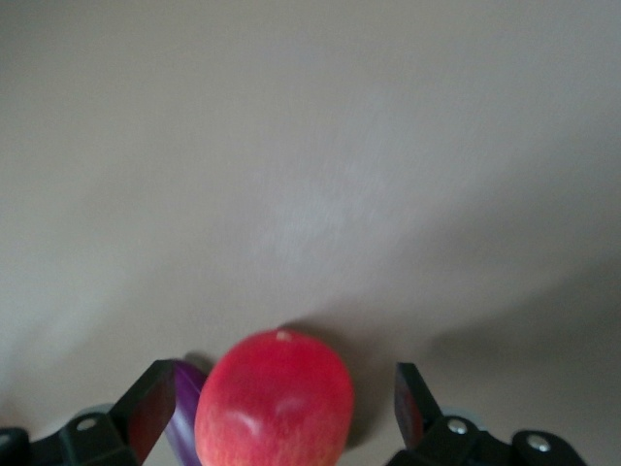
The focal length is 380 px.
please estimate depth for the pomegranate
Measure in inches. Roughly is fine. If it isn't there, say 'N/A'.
approx. 6 inches

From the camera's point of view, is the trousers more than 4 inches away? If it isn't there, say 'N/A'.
N/A

